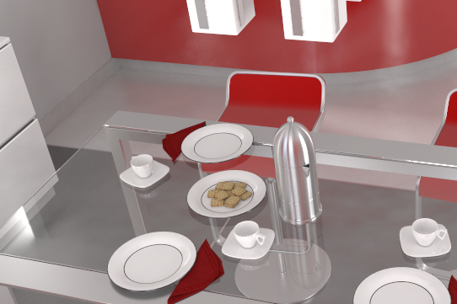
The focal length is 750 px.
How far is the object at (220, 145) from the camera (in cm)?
222.8
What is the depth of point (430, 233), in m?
1.770
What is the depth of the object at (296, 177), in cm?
187.4
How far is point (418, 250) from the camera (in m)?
1.805
